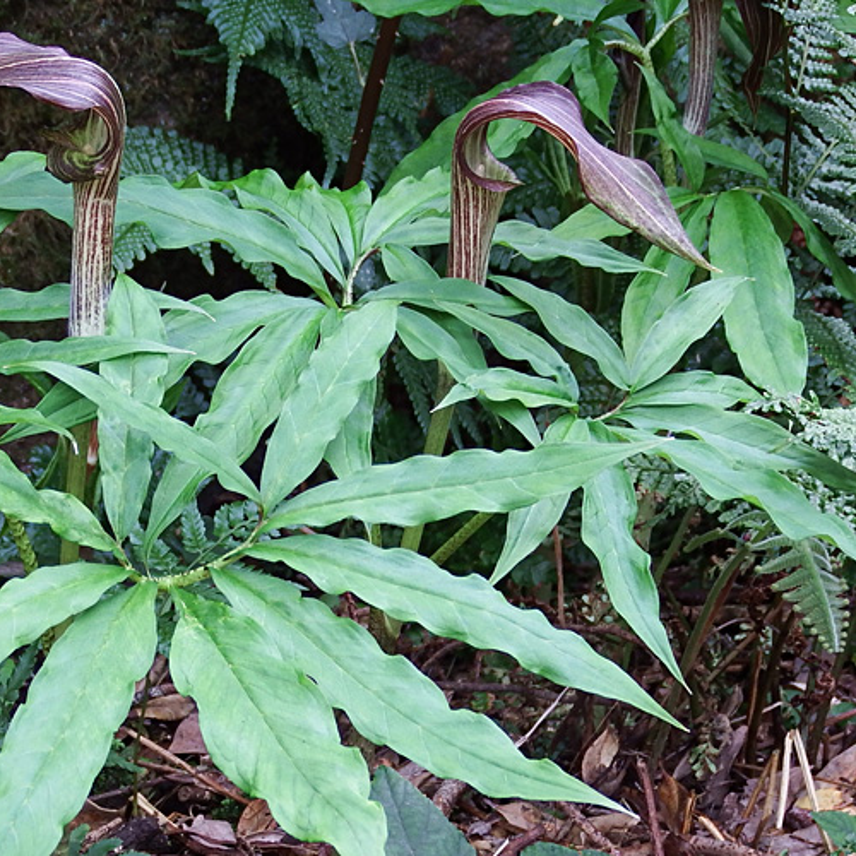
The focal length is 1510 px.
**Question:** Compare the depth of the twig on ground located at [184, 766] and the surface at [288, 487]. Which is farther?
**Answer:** the twig on ground located at [184, 766]

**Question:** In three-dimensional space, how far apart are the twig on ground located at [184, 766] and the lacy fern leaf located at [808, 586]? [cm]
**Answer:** about 30.5 centimeters

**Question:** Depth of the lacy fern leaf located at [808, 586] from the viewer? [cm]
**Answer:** about 65.8 centimeters

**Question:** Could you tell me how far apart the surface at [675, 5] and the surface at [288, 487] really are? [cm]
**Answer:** about 32.7 centimeters

